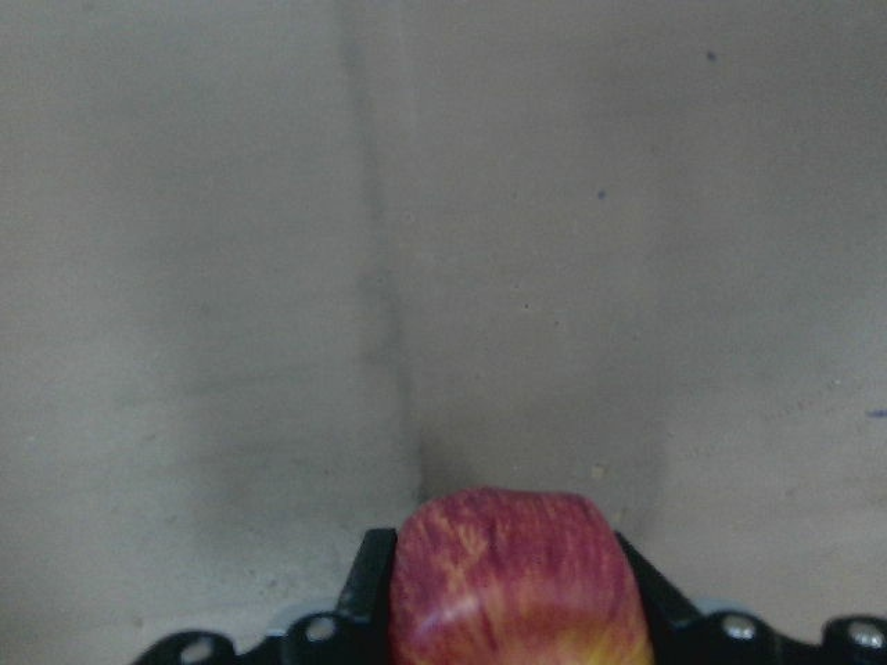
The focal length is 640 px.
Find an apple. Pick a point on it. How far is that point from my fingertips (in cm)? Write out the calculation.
Where the fingertips would meet: pixel (495, 568), depth ≈ 16.0 cm
Apple: pixel (509, 578), depth ≈ 11.7 cm
Forward = object depth - fingertip depth = 11.7 - 16.0 = -4.3 cm
Right of the fingertips ≈ 0.0 cm
Down from the fingertips ≈ -1.4 cm
Straight-line distance = √(forward² + right² + down²) = √((-4.3)² + 0.0² + (-1.4)²) = 4.5 cm
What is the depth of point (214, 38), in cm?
16.8
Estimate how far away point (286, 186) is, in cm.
17.1
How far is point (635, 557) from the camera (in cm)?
13.2
